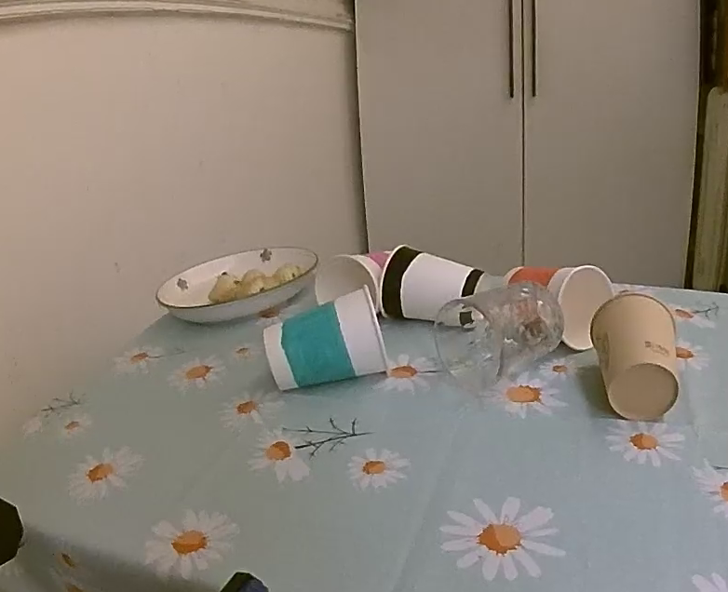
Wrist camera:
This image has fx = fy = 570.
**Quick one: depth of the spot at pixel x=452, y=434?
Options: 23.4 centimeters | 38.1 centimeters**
38.1 centimeters

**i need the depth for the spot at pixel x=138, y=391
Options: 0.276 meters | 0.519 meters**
0.519 meters

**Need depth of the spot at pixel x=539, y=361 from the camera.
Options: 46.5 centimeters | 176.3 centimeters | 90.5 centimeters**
46.5 centimeters

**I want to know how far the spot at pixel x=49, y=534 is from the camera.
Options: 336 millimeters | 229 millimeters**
336 millimeters

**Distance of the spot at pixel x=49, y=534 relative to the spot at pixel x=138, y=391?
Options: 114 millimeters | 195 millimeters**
195 millimeters

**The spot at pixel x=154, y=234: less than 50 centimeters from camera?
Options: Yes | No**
No

